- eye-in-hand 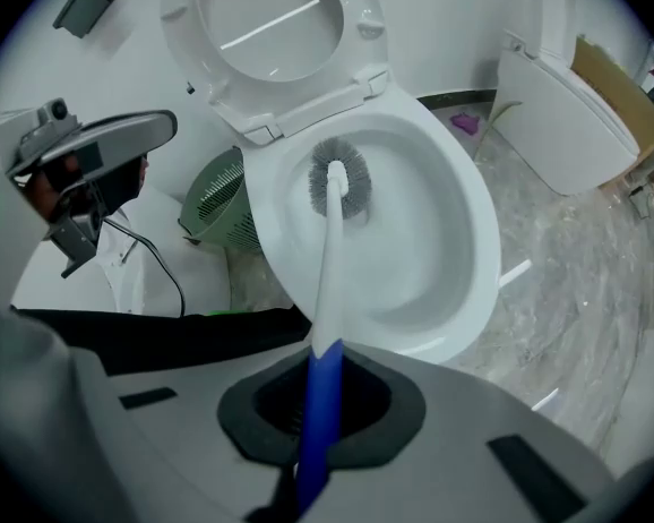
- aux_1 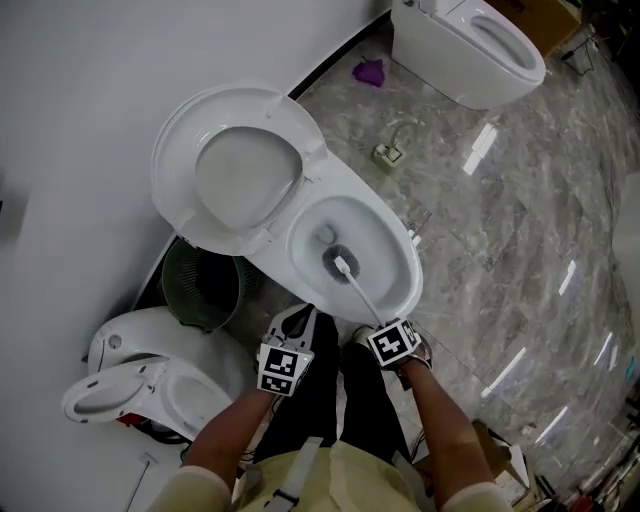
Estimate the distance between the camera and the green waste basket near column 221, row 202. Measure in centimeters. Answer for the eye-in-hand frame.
70.9
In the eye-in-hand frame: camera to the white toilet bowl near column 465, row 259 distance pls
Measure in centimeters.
18.3
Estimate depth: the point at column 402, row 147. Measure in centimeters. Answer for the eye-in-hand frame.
29.4
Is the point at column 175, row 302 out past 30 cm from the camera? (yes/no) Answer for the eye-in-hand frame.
Yes.
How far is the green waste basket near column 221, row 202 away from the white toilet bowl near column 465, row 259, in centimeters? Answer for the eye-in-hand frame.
89.8
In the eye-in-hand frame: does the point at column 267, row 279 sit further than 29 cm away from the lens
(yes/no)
Yes.
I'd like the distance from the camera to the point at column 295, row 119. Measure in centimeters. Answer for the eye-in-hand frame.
26.7
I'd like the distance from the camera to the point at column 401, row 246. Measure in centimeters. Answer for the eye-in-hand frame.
34.7
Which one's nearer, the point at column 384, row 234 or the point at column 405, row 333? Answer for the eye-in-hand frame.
point at column 405, row 333
